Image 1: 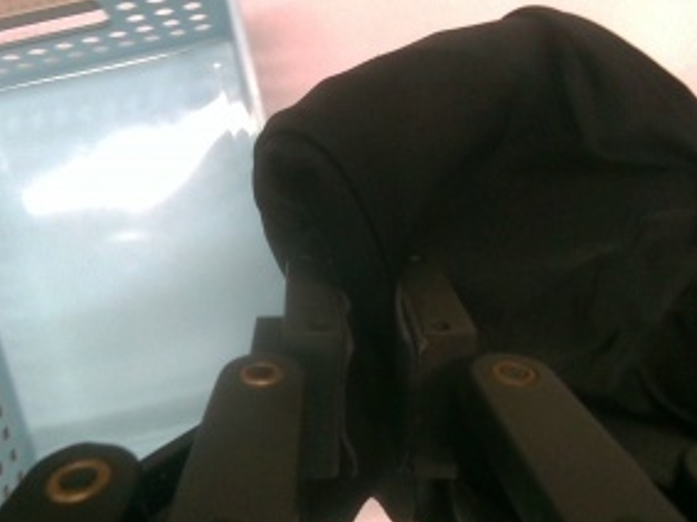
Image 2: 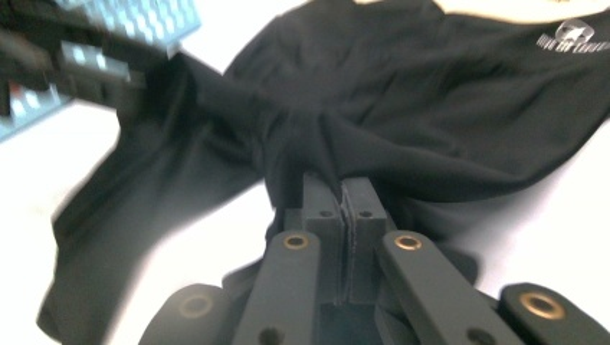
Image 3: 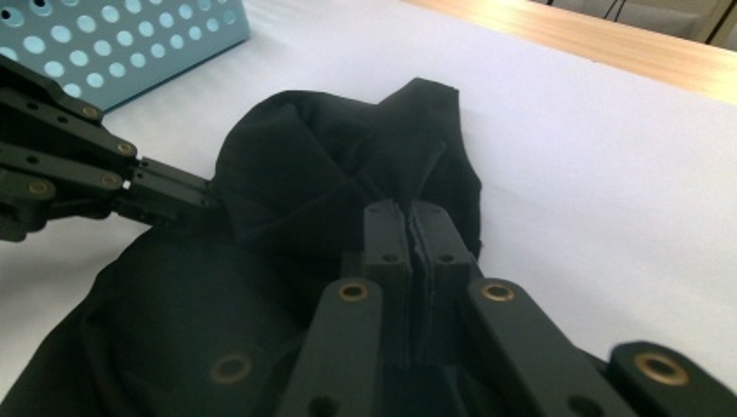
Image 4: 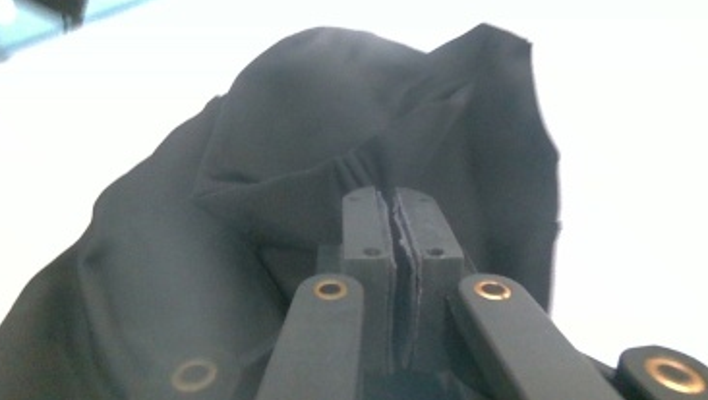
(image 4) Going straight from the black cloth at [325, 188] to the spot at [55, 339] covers 9.9cm.
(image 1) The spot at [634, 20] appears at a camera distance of 35.6cm.
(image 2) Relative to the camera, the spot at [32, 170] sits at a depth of 27.2cm.
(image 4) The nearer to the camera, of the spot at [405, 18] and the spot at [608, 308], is the spot at [608, 308].
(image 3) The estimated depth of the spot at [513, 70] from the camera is 24.8cm.
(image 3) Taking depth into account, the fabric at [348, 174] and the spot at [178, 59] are 18.3cm apart.
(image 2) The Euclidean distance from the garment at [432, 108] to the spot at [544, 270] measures 11.4cm.
